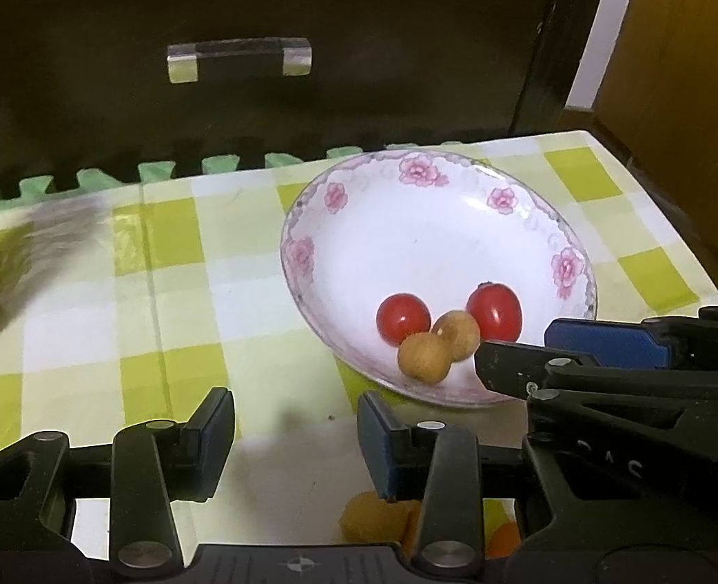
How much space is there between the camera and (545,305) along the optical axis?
0.296 meters

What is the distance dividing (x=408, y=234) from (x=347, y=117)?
105 mm

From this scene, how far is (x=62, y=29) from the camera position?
0.806 ft

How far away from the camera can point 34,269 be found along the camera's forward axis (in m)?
0.269

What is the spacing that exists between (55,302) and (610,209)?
40.3cm

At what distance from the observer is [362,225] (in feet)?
1.043

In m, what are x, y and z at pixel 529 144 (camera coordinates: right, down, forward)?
(0.146, -0.123, 0.407)

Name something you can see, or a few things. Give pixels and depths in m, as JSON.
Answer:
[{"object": "metal handle", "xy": [239, 58], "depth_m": 0.286}, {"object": "brownish fruit", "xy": [373, 516], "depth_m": 0.200}]

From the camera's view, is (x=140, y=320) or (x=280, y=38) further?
(x=280, y=38)

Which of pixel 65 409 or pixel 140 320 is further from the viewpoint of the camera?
pixel 140 320

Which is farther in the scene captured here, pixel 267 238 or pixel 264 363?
pixel 267 238

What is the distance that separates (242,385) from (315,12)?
231 millimetres

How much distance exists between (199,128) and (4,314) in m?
0.181

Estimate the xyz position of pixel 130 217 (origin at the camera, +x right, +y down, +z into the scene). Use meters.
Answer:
(-0.146, -0.048, 0.305)

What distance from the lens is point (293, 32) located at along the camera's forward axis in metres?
0.298

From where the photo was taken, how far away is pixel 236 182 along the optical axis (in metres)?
0.339

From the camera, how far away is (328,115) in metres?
0.355

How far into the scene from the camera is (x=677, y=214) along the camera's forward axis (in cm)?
76.0
